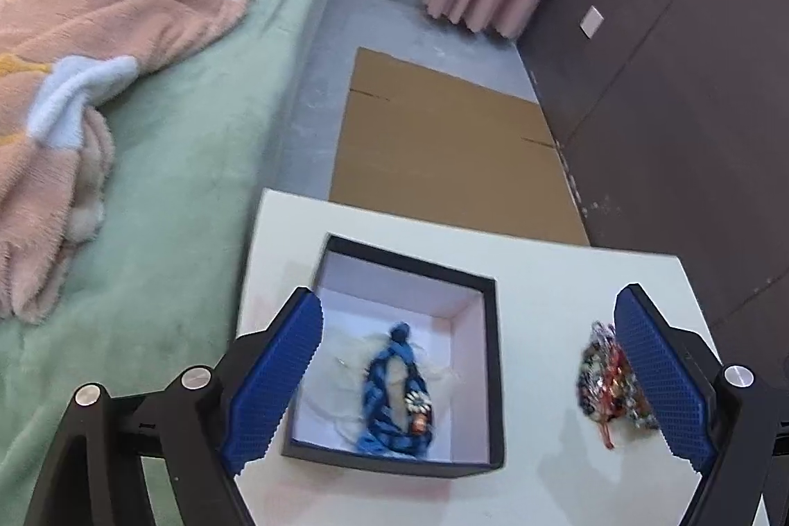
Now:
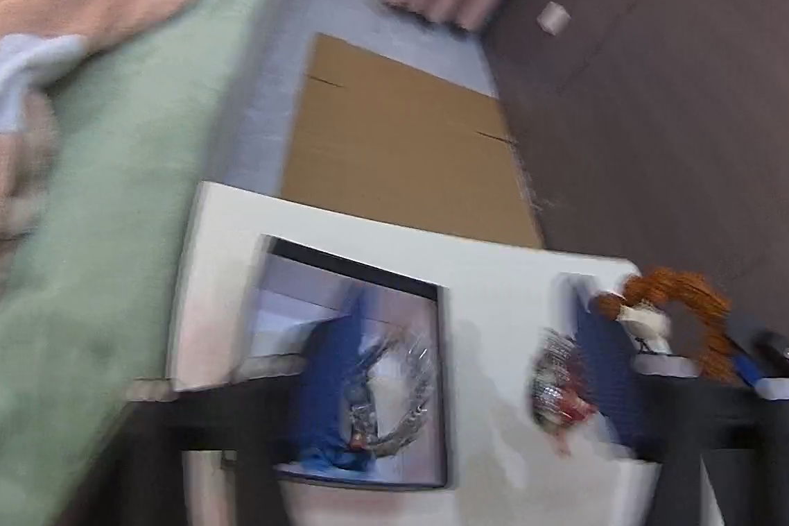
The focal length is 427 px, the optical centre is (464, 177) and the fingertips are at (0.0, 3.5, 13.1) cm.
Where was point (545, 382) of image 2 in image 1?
[592, 372]
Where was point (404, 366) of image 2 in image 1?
[457, 356]
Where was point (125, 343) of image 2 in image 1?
[191, 339]
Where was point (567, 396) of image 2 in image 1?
[612, 386]
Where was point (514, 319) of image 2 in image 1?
[562, 312]
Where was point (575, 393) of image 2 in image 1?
[619, 382]
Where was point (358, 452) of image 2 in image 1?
[414, 437]
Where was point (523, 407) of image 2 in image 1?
[572, 397]
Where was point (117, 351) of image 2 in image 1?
[183, 347]
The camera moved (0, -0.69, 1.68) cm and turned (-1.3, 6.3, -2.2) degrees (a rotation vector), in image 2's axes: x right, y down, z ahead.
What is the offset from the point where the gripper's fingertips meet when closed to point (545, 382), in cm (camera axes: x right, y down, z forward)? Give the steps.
In image 1: (592, 372)
Lens distortion: too large to triangulate
Estimated depth ≈ 30.0 cm
Right of the camera ≈ 6.3 cm
Down from the camera ≈ 15.9 cm
Offset = (right, down, depth) − fingertips = (6.3, 15.9, 30.0) − (0.0, 3.5, 13.1) = (6.3, 12.4, 16.9) cm
Between the fingers? no
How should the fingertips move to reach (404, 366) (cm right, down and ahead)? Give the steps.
In image 1: (457, 356)
Lens distortion: too large to triangulate
Estimated depth ≈ 22.9 cm
Right of the camera ≈ -3.5 cm
Down from the camera ≈ 11.0 cm
Offset = (right, down, depth) − fingertips = (-3.5, 11.0, 22.9) − (0.0, 3.5, 13.1) = (-3.5, 7.5, 9.8) cm
Between the fingers? no
